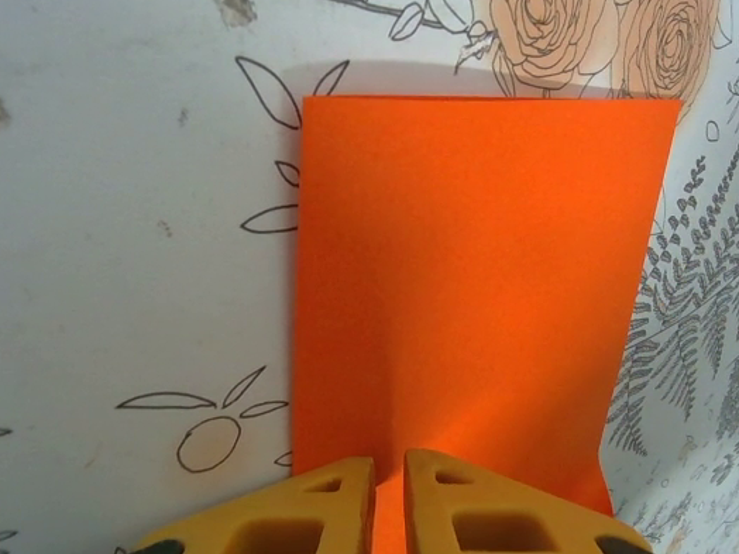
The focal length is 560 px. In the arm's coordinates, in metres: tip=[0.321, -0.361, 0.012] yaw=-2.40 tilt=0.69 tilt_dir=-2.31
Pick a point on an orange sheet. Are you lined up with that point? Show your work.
Orange sheet: at (474, 229)
Spot straight below the gripper: (380, 472)
Error right in the picture ≈ 0.019 m
Error up in the picture ≈ 0.040 m
Picture right, in the arm's axes = (cos(yaw), sin(yaw)) = (cos(-2.40), sin(-2.40)) = (-0.737, -0.675)
Picture up, in the arm's axes = (-sin(yaw), cos(yaw)) = (0.675, -0.737)
Move = error right · picture right + error up · picture up = 0.019 · (-0.737, -0.675) + 0.040 · (0.675, -0.737) = (0.013, -0.042) m
Target = tip + move = (0.321, -0.361) + (0.013, -0.042) = (0.334, -0.403) m
Distance to move = √(0.013² + (-0.042)²) = 0.044 m
Lined up (within 0.02 m)? 0.044 ≥ 0.02, so no
